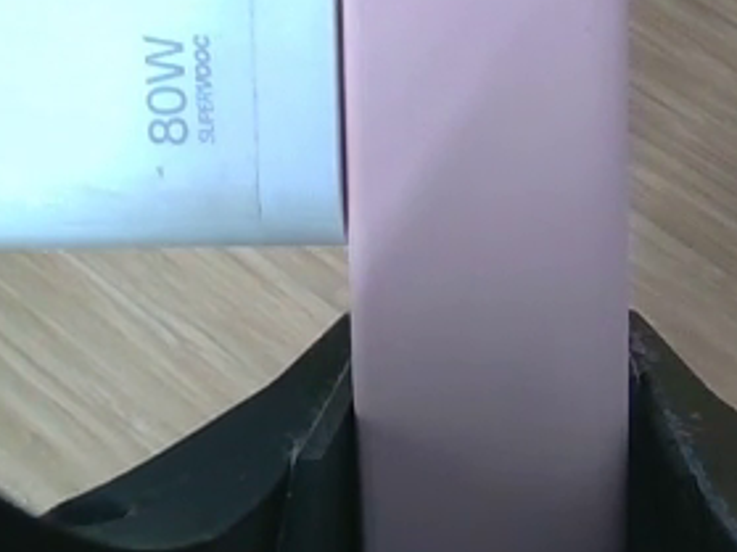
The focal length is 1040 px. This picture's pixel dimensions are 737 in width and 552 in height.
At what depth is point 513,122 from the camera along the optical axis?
0.321 ft

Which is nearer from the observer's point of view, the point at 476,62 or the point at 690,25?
the point at 476,62

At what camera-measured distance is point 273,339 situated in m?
0.299

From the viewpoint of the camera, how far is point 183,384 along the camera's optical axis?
30.9 centimetres

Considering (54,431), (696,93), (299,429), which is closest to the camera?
(299,429)

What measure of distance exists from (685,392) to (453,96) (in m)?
0.038

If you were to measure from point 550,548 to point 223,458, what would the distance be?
3.4cm

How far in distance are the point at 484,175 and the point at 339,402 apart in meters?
0.027

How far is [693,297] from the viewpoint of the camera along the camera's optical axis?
10.18 inches

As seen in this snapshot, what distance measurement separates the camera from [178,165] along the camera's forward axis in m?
0.102

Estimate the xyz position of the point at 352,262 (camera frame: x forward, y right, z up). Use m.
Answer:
(0.101, -0.001, 0.001)

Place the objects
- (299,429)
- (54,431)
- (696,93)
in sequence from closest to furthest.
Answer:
(299,429)
(696,93)
(54,431)

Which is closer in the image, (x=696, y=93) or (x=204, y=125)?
(x=204, y=125)

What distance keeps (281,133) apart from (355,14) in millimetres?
13

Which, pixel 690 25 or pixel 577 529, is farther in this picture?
pixel 690 25

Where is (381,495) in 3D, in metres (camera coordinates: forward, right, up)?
(0.102, 0.002, -0.021)

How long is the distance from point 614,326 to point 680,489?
0.77 inches

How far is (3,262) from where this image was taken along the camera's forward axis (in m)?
0.329

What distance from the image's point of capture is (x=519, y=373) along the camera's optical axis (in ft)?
0.327

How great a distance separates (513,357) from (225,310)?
8.32 inches

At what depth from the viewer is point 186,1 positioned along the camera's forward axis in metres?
0.101

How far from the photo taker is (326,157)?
0.101m

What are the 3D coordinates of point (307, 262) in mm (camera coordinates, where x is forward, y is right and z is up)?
(295, -16, 4)
